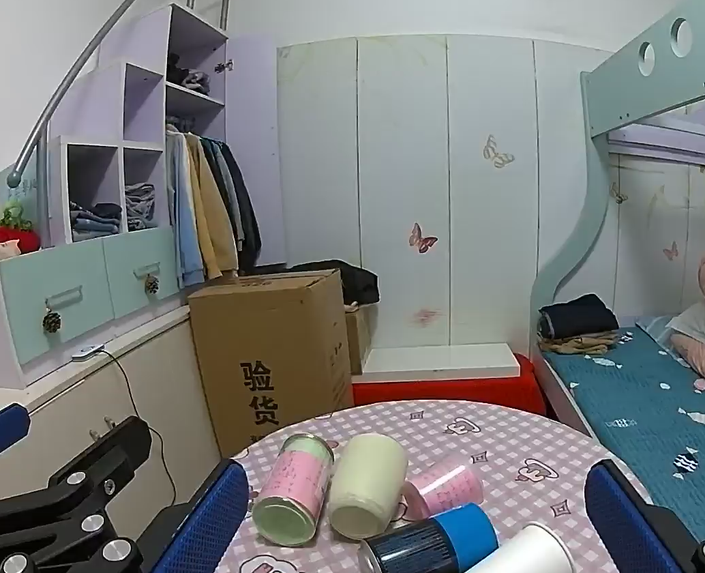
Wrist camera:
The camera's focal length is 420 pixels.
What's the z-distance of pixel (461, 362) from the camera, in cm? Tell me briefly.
165 centimeters.
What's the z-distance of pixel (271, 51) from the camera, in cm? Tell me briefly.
170 centimeters.
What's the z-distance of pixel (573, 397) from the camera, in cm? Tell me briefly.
122 centimeters.
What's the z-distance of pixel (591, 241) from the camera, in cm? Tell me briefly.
166 centimeters.
